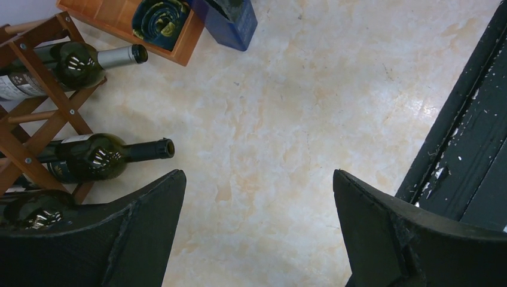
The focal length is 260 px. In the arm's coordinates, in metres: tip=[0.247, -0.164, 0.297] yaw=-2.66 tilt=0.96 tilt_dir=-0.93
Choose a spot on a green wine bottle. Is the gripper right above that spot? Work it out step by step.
Green wine bottle: pixel (32, 209)
Where the gripper would land: (296, 168)
Offset right in the image ≈ -0.302 m
Offset up in the image ≈ -0.050 m
Image right, in the arm's axes = (cos(yaw), sin(yaw)) = (cos(-2.66), sin(-2.66)) = (-0.886, -0.463)
Image up, in the arm's axes = (-sin(yaw), cos(yaw)) = (0.463, -0.886)
Move = offset right · image right + offset up · image up = -0.302 · (-0.886, -0.463) + (-0.050) · (0.463, -0.886) = (0.244, 0.184) m
New position = tip + move = (0.247, -0.164) + (0.244, 0.184) = (0.491, 0.020) m
Length of the move = √(0.244² + 0.184²) = 0.306 m
Lined up (within 0.02 m)? 0.306 ≥ 0.02, so no
